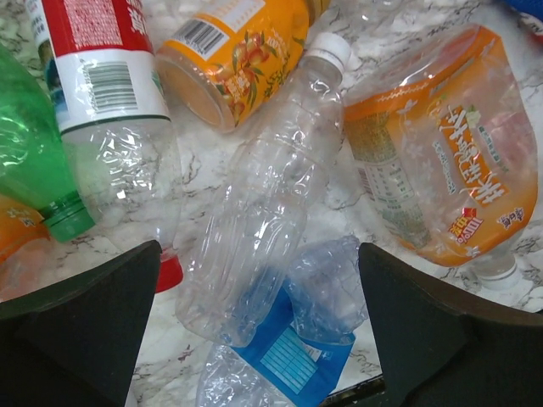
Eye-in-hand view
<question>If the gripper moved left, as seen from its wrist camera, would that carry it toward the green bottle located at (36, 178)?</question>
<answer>yes</answer>
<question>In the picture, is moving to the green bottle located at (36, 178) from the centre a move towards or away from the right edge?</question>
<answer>away from</answer>
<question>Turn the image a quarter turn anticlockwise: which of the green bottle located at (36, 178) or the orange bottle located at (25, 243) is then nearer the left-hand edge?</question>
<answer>the green bottle</answer>
